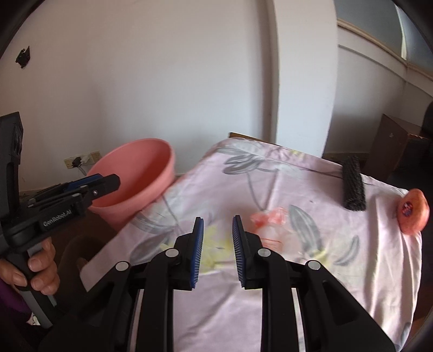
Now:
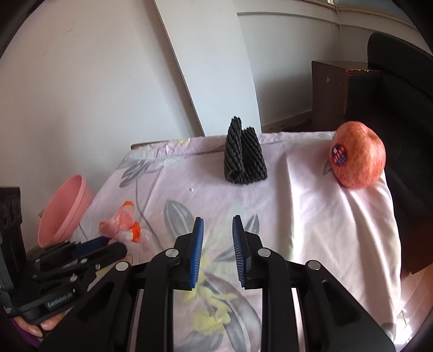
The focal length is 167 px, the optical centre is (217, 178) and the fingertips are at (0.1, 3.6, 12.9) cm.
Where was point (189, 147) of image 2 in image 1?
[305, 161]
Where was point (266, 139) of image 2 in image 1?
[363, 179]
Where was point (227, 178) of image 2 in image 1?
[343, 202]
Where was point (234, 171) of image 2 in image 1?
[354, 200]
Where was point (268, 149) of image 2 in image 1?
[365, 188]
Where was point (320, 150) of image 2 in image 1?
[394, 200]
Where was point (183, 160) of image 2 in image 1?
[299, 171]
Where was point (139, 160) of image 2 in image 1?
[247, 153]
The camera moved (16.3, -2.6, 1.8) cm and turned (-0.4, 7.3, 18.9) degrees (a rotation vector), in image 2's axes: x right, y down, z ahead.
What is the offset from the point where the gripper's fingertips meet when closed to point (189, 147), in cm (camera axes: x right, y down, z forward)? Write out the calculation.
Match in image 1: (305, 161)
Lens distortion: too large to triangulate
Depth ≈ 29.3 cm
Right of the camera ≈ -5.0 cm
Down from the camera ≈ -5.6 cm
Offset = (right, down, depth) − fingertips = (-5.0, -5.6, 29.3) − (0.1, 3.6, 12.9) = (-5.1, -9.2, 16.4) cm
Would the fingertips close on that exact spot? no
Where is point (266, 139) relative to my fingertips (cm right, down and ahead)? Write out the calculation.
Match in image 1: (363, 179)
Lens distortion: too large to triangulate
Depth ≈ 24.6 cm
Right of the camera ≈ 7.6 cm
Down from the camera ≈ -6.1 cm
Offset = (right, down, depth) − fingertips = (7.6, -6.1, 24.6) − (0.1, 3.6, 12.9) = (7.5, -9.7, 11.7) cm
Would the fingertips close on that exact spot? no
